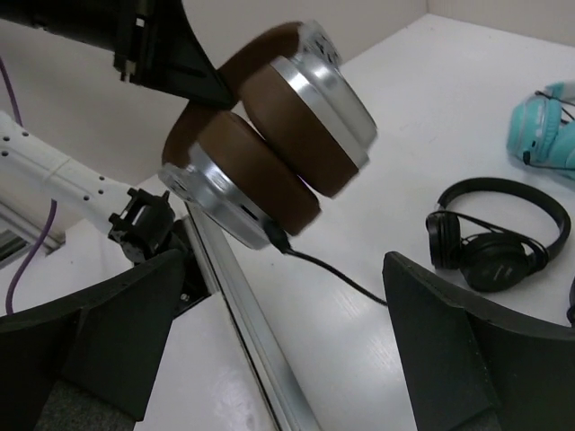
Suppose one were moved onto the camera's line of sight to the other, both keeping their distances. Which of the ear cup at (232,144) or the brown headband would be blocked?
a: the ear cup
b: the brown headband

b: the brown headband

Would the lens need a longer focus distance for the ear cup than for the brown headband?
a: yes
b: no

b: no

